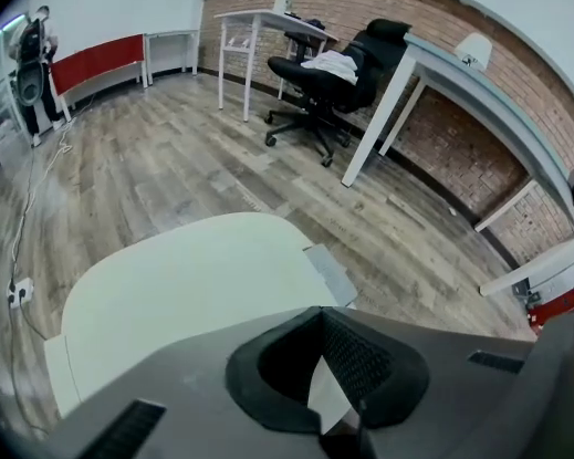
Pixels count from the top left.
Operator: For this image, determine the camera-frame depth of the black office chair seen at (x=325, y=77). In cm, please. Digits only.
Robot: 58.3
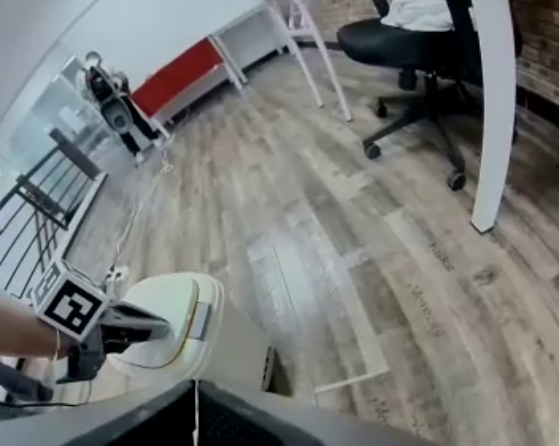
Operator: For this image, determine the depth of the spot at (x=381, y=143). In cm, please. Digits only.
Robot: 113.8
